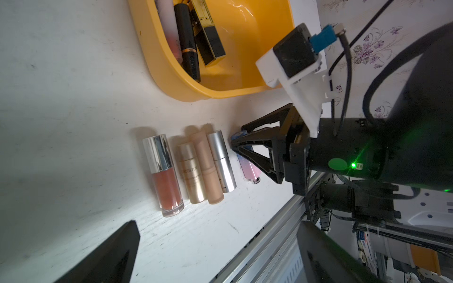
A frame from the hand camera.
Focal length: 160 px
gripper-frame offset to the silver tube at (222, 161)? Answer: Go 0.2 centimeters left, 2.6 centimeters down and 10.4 centimeters forward.
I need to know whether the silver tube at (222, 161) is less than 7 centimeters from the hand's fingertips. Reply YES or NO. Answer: NO
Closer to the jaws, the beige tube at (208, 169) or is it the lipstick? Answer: It's the beige tube that's closer.
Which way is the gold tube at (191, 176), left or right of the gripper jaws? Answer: Left, no doubt.
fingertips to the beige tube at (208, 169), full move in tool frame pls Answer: Using the gripper's own axes, the move from the fingertips to the beige tube at (208, 169) is 1.8 centimeters left, 2.6 centimeters down and 9.1 centimeters forward.
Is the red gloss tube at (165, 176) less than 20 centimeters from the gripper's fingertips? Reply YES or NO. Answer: YES
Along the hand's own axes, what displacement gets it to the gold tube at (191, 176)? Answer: In the end effector's own frame, reaching the gold tube at (191, 176) takes a move of 3.6 centimeters left, 2.5 centimeters down and 7.8 centimeters forward.
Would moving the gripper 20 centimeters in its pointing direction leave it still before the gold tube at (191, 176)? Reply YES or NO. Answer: NO
